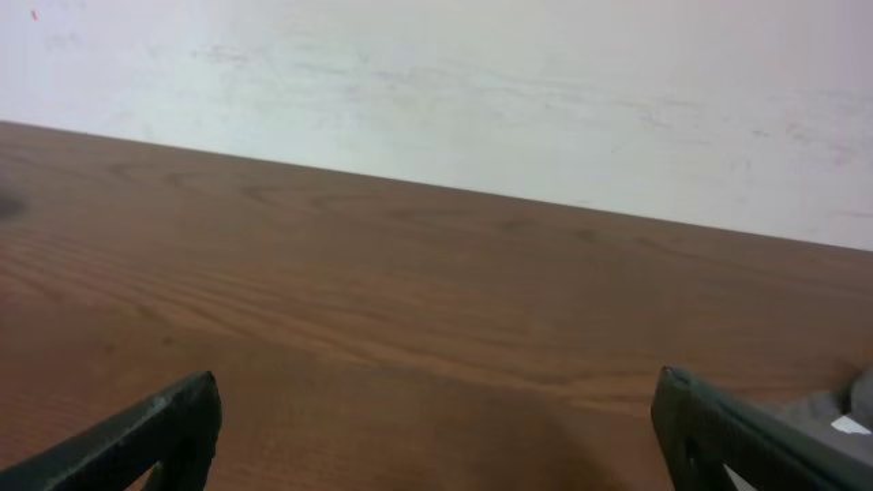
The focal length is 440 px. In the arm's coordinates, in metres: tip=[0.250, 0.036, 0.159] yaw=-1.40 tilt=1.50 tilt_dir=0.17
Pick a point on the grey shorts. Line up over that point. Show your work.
Grey shorts: pixel (821, 411)
Spot straight below the gripper: below the picture
Error right in the picture ~ 0.296 m
Error up in the picture ~ 0.160 m
Picture right, in the arm's axes = (cos(yaw), sin(yaw)) = (cos(-1.40), sin(-1.40)) = (0.170, -0.985)
Picture up, in the arm's axes = (-sin(yaw), cos(yaw)) = (0.985, 0.170)
Move = error right * picture right + error up * picture up = 0.296 * (0.170, -0.985) + 0.160 * (0.985, 0.170) = (0.208, -0.264) m
New position = tip + move = (0.250, 0.036) + (0.208, -0.264) = (0.458, -0.228) m
Distance to move = sqrt(0.208**2 + (-0.264)**2) = 0.336 m
Lined up before the move (within 0.02 m)? 0.336 >= 0.02, so no
